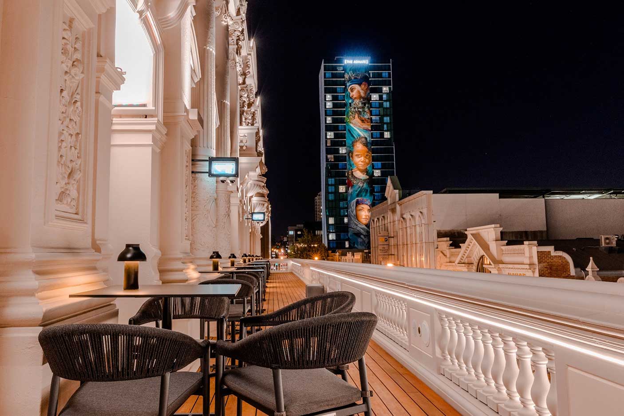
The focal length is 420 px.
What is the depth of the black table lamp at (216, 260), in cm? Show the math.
Edges: (214, 250), (218, 270)
True size ≈ 31.9 cm
Apparent size = √((218 - 214)² + (270 - 250)²) = 20 px
Depth = focal length · true size / apparent size = 420 · 31.9 / 20 = 669.9 cm
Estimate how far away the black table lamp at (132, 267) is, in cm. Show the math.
Edges: (128, 243), (137, 289)
True size ≈ 30.9 cm
Apparent size = √((137 - 128)² + (289 - 243)²) = 47 px
Depth = focal length · true size / apparent size = 420 · 30.9 / 47 = 276.1 cm
